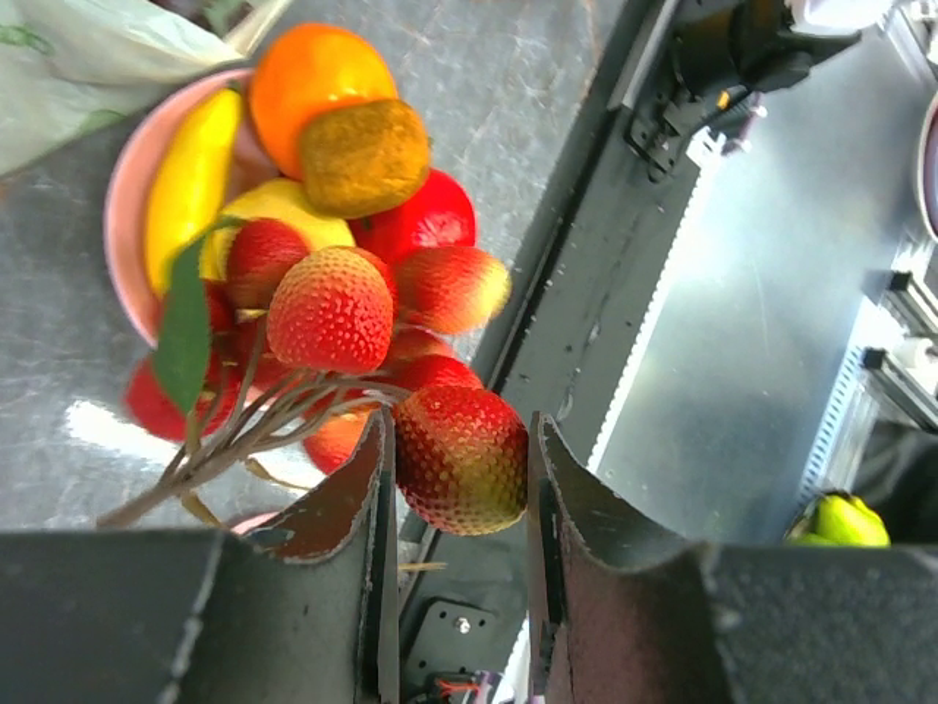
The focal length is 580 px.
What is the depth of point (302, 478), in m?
0.383
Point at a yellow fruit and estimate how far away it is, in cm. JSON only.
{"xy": [186, 194], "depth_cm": 29.5}
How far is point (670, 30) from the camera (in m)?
0.498
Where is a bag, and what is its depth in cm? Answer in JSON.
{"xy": [82, 62], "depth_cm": 25.7}
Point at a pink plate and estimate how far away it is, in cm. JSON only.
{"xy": [125, 206], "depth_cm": 29.5}
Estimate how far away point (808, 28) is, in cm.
37.9
